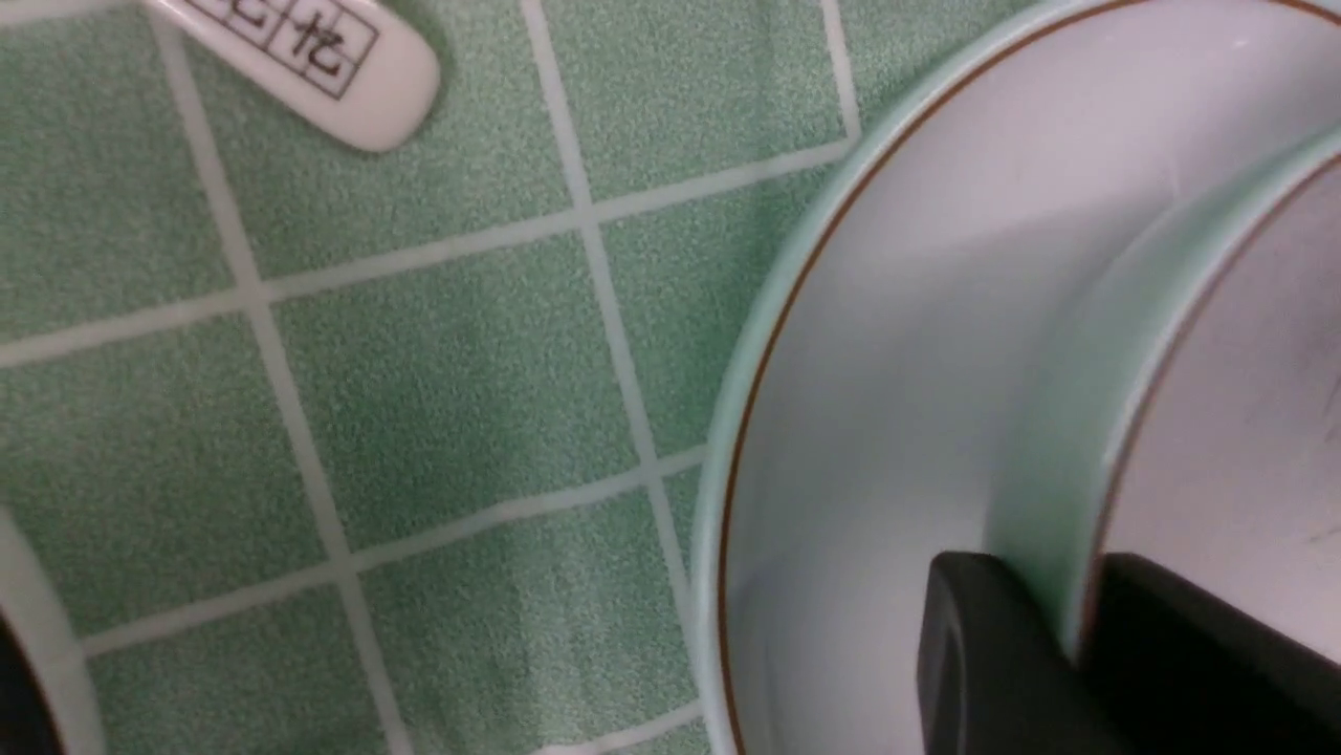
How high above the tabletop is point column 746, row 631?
~1.5 cm
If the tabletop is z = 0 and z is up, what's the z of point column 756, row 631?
~1.5 cm
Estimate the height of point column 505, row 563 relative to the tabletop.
~0.0 cm
